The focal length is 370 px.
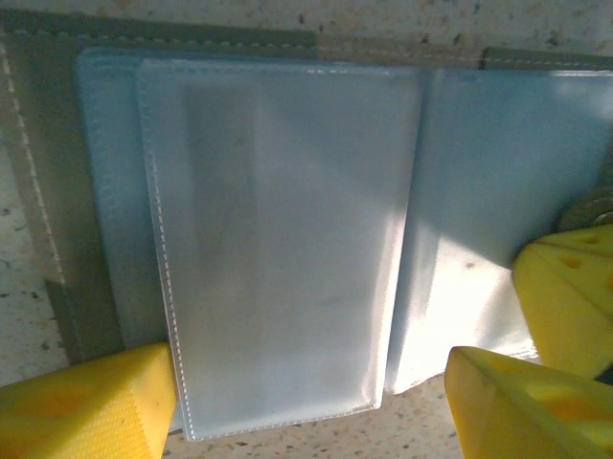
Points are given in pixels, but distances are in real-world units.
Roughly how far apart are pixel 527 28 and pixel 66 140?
11.3 centimetres

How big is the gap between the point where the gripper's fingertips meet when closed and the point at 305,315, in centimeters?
1.3

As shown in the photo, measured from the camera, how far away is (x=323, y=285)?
3.66 inches

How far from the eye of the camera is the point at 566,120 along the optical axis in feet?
0.332

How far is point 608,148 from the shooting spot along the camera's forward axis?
109 mm

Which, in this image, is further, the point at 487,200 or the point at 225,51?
the point at 487,200

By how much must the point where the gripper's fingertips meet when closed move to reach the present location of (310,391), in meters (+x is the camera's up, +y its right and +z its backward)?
(-0.012, 0.000, -0.012)

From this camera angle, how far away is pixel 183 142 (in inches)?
2.84

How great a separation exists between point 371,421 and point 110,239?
0.355ft

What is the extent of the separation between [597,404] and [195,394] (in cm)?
8.6

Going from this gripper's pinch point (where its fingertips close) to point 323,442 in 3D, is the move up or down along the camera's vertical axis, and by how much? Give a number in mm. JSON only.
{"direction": "down", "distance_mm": 41}

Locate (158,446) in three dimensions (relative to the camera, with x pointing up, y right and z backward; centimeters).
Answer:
(-4.9, -3.3, -8.3)

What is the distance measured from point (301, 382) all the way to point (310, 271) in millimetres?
35

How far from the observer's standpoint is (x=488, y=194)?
0.101m

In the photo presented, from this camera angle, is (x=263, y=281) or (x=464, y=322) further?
(x=464, y=322)

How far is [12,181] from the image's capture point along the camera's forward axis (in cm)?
7.5

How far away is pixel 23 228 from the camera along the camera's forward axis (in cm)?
7.9

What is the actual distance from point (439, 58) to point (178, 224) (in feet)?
0.241

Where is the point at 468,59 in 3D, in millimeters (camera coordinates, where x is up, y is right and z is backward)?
(43, 41, -94)

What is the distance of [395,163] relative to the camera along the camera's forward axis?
0.286 feet

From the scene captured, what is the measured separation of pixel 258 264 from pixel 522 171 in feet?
0.252

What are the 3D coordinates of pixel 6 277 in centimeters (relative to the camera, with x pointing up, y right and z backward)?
(-1.1, -6.6, -8.1)

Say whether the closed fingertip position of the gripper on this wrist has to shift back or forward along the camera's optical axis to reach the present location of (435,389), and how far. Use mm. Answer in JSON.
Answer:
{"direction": "forward", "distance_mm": 44}

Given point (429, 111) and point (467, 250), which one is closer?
point (429, 111)

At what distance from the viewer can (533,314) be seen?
108 millimetres
